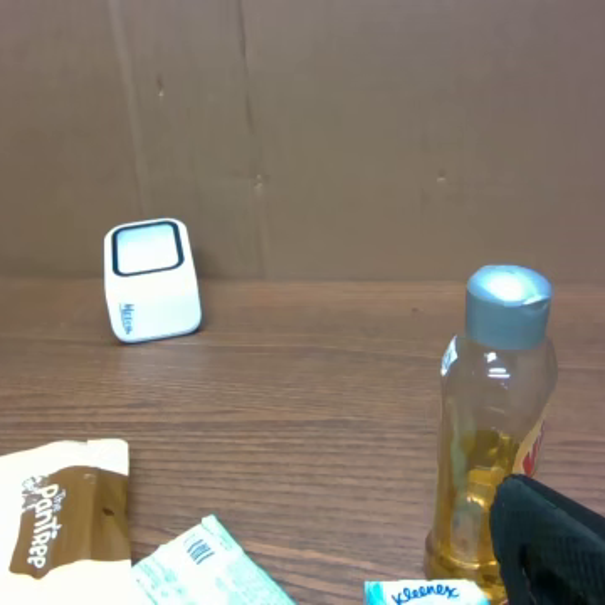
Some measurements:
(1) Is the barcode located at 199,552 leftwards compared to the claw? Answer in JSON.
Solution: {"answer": true}
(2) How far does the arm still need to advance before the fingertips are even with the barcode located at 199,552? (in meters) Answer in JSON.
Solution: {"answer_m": 0.134}
